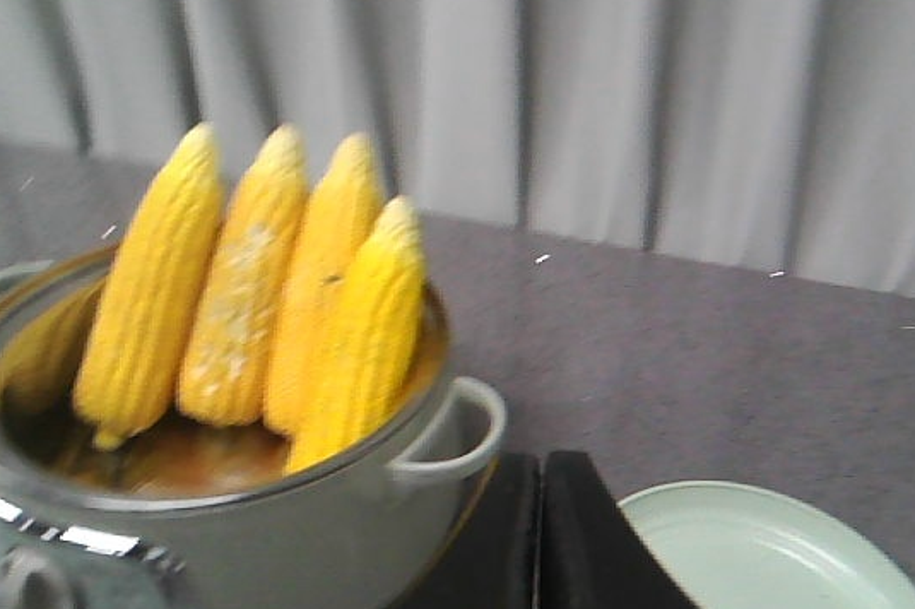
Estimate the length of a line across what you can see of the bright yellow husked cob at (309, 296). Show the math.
True size ~ 16.8 cm
Edges: (264, 417), (369, 140)
Size in the image = sqrt((369 - 264)**2 + (417 - 140)**2) = 296 px
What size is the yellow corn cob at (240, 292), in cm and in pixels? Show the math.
True size ~ 17.4 cm
Edges: (213, 425), (274, 132)
Size in the image = sqrt((274 - 213)**2 + (425 - 132)**2) = 299 px
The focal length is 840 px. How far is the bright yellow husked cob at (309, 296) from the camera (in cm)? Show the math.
Depth = focal length * true size / size in the image = 840 * 16.8 / 296 = 47.7 cm
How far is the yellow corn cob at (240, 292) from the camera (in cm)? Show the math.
Depth = focal length * true size / size in the image = 840 * 17.4 / 299 = 48.9 cm
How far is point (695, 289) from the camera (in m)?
0.739
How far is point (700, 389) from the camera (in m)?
0.625
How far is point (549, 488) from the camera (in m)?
0.101
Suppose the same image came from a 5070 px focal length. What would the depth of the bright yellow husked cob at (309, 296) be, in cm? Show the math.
Depth = focal length * true size / size in the image = 5070 * 16.8 / 296 = 287.8 cm
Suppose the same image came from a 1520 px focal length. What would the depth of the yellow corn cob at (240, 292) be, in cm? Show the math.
Depth = focal length * true size / size in the image = 1520 * 17.4 / 299 = 88.5 cm
